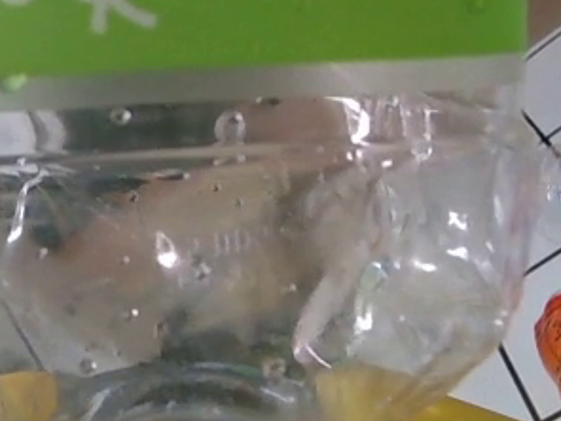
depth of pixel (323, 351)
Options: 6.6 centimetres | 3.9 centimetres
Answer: 6.6 centimetres
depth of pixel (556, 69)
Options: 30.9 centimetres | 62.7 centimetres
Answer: 62.7 centimetres
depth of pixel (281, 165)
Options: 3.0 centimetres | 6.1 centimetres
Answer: 6.1 centimetres
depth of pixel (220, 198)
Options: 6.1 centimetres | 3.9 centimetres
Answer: 6.1 centimetres
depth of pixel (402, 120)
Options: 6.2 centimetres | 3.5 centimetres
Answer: 6.2 centimetres
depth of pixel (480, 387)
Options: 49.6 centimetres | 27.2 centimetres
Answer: 49.6 centimetres
